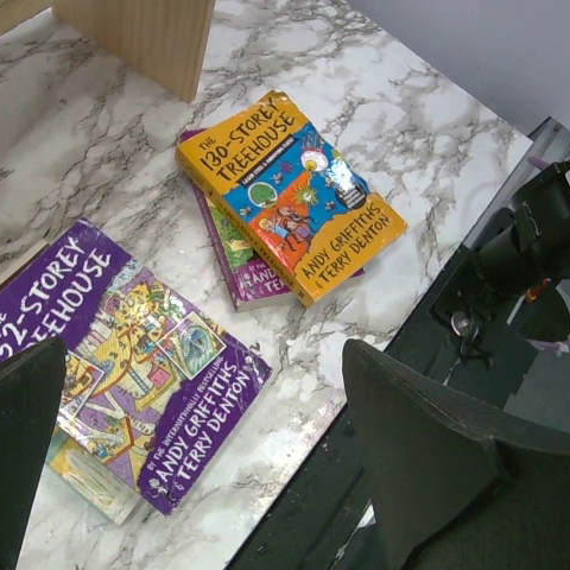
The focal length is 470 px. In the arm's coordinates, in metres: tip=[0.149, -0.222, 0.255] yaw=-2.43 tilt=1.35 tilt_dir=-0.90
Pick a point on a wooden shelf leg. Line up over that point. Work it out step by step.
Wooden shelf leg: at (158, 36)
Where the gripper would land: (156, 446)
Offset right in the picture ≈ -0.027 m
Offset up in the picture ≈ 0.407 m
Picture right, in the arm's axes = (cos(yaw), sin(yaw)) = (cos(-2.43), sin(-2.43)) = (-0.757, -0.653)
Picture up, in the arm's axes = (-sin(yaw), cos(yaw)) = (0.653, -0.757)
Move = offset right × picture right + offset up × picture up = -0.027 × (-0.757, -0.653) + 0.407 × (0.653, -0.757) = (0.286, -0.290) m
Target = tip + move = (0.149, -0.222) + (0.286, -0.290) = (0.435, -0.512) m
Length of the move = √(0.286² + (-0.290)²) = 0.407 m
Already lined up (within 0.02 m)? 0.407 ≥ 0.02, so no
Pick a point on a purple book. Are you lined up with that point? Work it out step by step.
Purple book: at (162, 382)
Where the gripper would land: (156, 446)
Offset right in the picture ≈ 0.001 m
Offset up in the picture ≈ 0.044 m
Picture right, in the arm's axes = (cos(yaw), sin(yaw)) = (cos(-2.43), sin(-2.43)) = (-0.757, -0.653)
Picture up, in the arm's axes = (-sin(yaw), cos(yaw)) = (0.653, -0.757)
Move = offset right × picture right + offset up × picture up = 0.001 × (-0.757, -0.653) + 0.044 × (0.653, -0.757) = (0.028, -0.034) m
Target = tip + move = (0.149, -0.222) + (0.028, -0.034) = (0.177, -0.256) m
Length of the move = √(0.028² + (-0.034)²) = 0.044 m
Lined up (within 0.02 m)? 0.044 ≥ 0.02, so no
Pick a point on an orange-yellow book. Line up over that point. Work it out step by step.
Orange-yellow book: at (309, 214)
Where the gripper would land: (156, 446)
Offset right in the picture ≈ 0.128 m
Offset up in the picture ≈ 0.212 m
Picture right, in the arm's axes = (cos(yaw), sin(yaw)) = (cos(-2.43), sin(-2.43)) = (-0.757, -0.653)
Picture up, in the arm's axes = (-sin(yaw), cos(yaw)) = (0.653, -0.757)
Move = offset right × picture right + offset up × picture up = 0.128 × (-0.757, -0.653) + 0.212 × (0.653, -0.757) = (0.042, -0.244) m
Target = tip + move = (0.149, -0.222) + (0.042, -0.244) = (0.191, -0.466) m
Length of the move = √(0.042² + (-0.244)²) = 0.248 m
Already lined up (within 0.02 m)? 0.248 ≥ 0.02, so no
